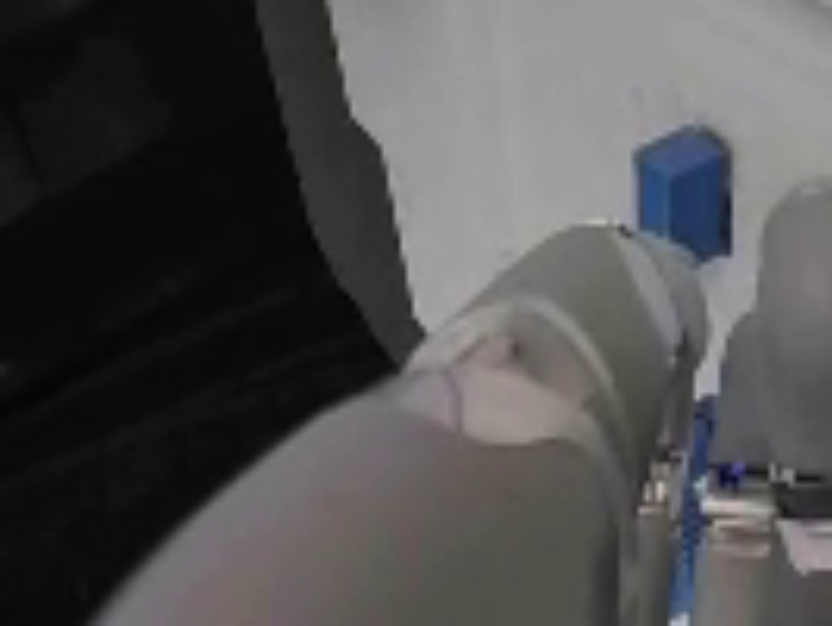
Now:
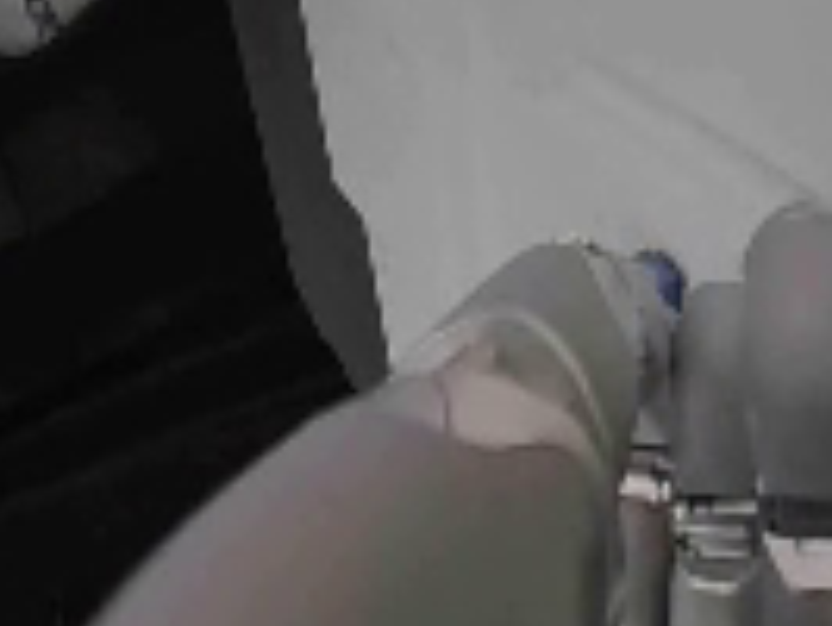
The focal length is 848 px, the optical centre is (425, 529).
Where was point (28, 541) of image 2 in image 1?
[49, 512]
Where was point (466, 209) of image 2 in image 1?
[489, 120]
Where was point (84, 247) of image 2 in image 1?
[100, 214]
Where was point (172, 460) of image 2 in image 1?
[193, 425]
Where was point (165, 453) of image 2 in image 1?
[187, 419]
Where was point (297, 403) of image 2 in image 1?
[316, 367]
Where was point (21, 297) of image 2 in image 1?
[38, 267]
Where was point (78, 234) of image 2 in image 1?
[94, 201]
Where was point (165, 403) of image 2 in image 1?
[186, 369]
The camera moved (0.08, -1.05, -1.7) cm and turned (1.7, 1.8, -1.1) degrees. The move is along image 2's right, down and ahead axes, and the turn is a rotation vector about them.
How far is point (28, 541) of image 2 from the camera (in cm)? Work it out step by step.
Match in image 1: (49, 512)
Lens distortion: too large to triangulate
Depth ≈ 105.7 cm
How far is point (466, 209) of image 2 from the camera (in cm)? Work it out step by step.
Match in image 1: (489, 120)
Lens distortion: too large to triangulate
Depth ≈ 29.6 cm
